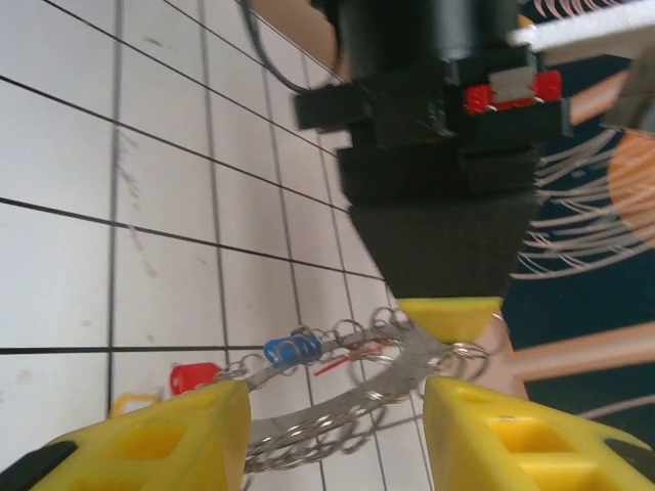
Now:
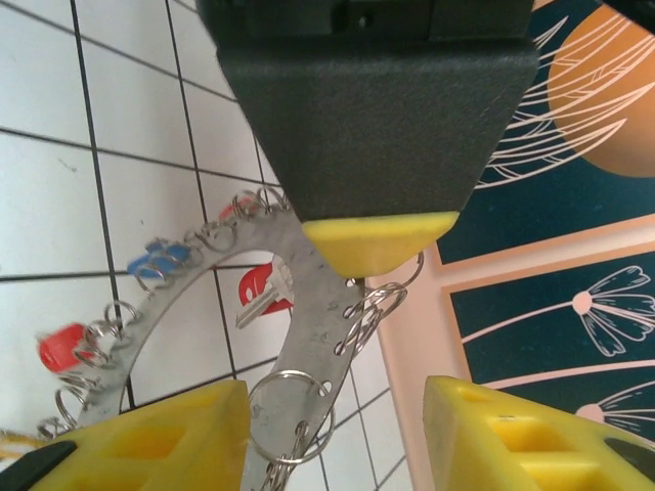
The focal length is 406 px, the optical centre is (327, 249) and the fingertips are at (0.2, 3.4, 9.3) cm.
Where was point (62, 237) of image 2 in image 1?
[193, 316]
